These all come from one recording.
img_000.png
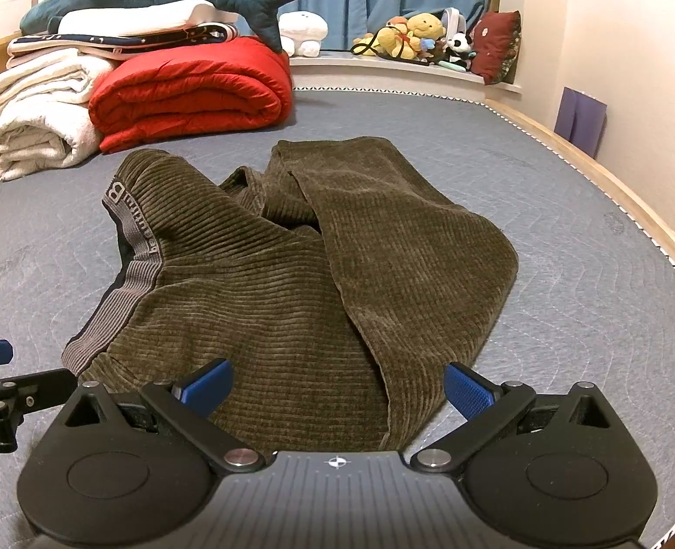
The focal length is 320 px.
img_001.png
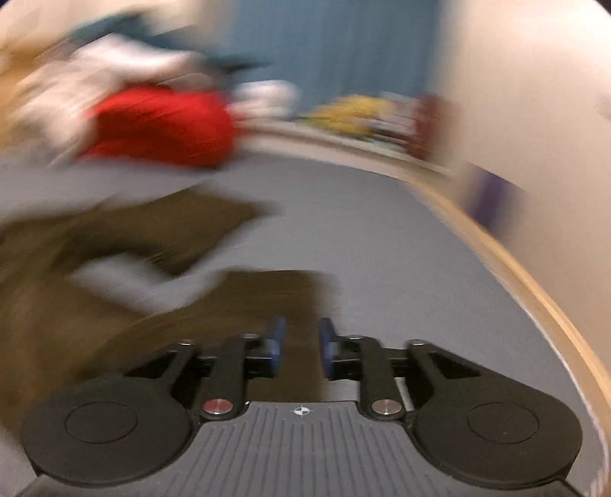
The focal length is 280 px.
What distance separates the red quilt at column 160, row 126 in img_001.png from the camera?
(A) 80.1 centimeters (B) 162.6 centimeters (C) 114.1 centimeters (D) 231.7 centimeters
(A) 80.1 centimeters
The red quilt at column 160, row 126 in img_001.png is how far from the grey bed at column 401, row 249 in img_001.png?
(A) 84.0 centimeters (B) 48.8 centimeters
(A) 84.0 centimeters
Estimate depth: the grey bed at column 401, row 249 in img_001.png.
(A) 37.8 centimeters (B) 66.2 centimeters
(B) 66.2 centimeters
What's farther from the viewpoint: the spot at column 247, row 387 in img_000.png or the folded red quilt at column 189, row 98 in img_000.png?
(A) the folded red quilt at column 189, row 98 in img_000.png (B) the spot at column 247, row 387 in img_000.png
(A) the folded red quilt at column 189, row 98 in img_000.png
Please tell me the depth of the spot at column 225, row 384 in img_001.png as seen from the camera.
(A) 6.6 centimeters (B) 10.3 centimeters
(A) 6.6 centimeters
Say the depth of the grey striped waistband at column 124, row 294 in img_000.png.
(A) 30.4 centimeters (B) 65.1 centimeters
(A) 30.4 centimeters
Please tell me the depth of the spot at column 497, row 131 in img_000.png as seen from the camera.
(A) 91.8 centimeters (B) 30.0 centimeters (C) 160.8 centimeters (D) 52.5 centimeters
(A) 91.8 centimeters
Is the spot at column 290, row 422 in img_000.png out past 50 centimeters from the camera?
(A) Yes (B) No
(B) No
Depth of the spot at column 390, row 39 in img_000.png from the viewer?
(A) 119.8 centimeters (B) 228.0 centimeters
(A) 119.8 centimeters
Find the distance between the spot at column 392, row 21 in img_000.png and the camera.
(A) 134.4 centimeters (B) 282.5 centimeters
(A) 134.4 centimeters
